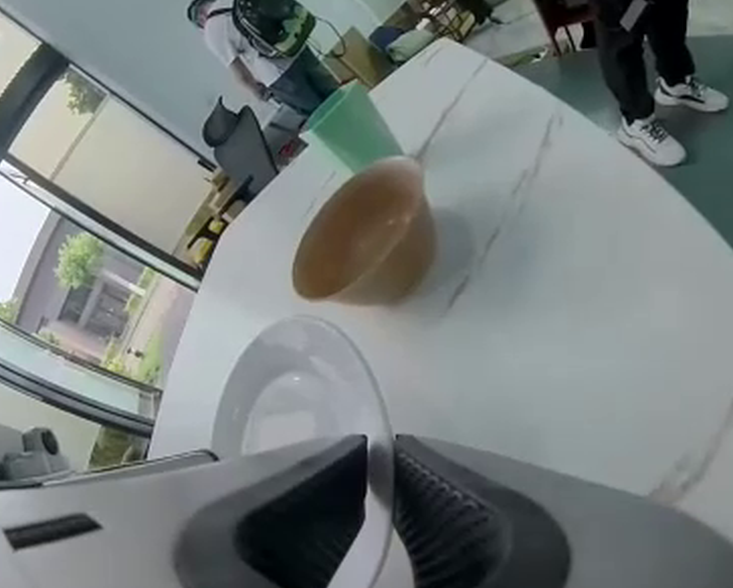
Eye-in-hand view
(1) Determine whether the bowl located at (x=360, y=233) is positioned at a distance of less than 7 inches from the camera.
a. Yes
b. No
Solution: b.
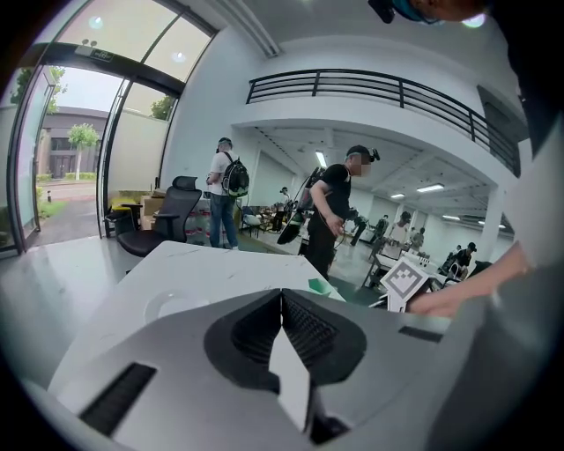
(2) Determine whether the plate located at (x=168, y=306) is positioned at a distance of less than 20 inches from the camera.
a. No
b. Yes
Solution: b.
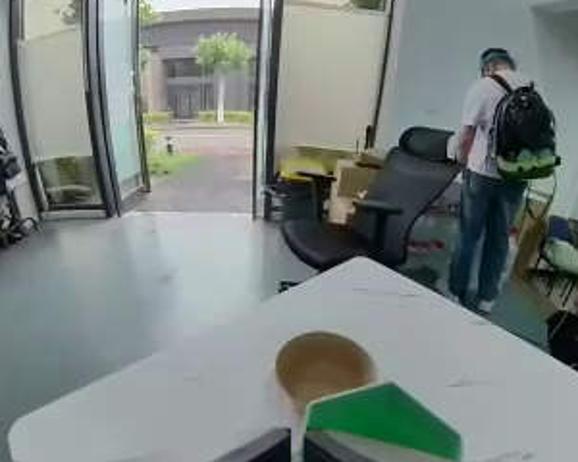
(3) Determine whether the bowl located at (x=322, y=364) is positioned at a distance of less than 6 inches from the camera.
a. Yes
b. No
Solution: b.
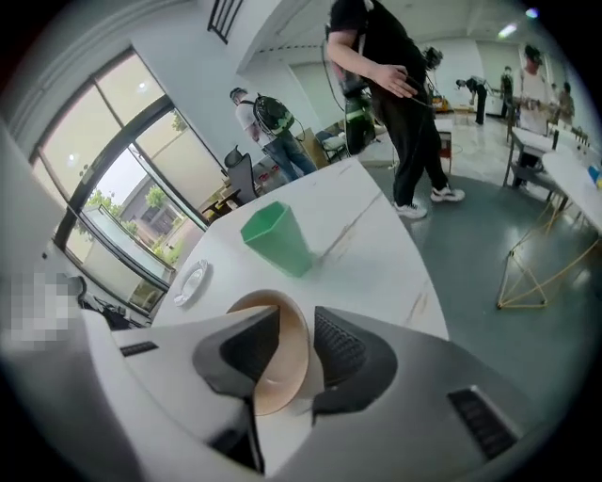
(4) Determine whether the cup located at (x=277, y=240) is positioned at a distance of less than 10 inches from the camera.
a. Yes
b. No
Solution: a.
